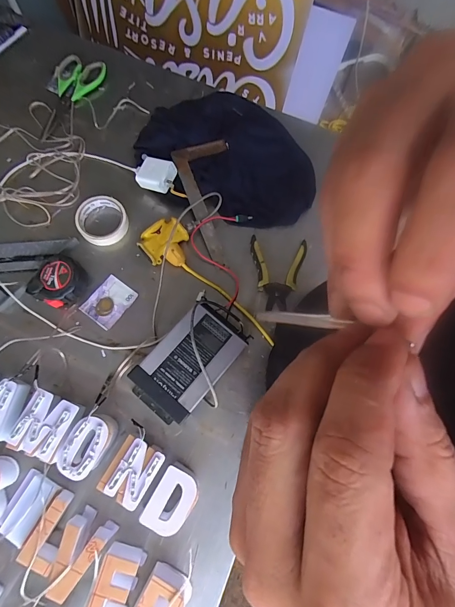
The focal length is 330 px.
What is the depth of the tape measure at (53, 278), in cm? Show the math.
Edges: (76, 261), (44, 302)
Actual size ~ 9.0 cm
Apparent size = sqrt((76 - 44)**2 + (302 - 261)**2) = 52 px
Depth = focal length * actual size / apparent size = 330 * 9.0 / 52 = 57.1 cm
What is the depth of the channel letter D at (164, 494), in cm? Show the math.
Edges: (189, 473), (154, 532)
Actual size ~ 10.1 cm
Apparent size = sqrt((189 - 154)**2 + (532 - 473)**2) = 69 px
Depth = focal length * actual size / apparent size = 330 * 10.1 / 69 = 48.3 cm
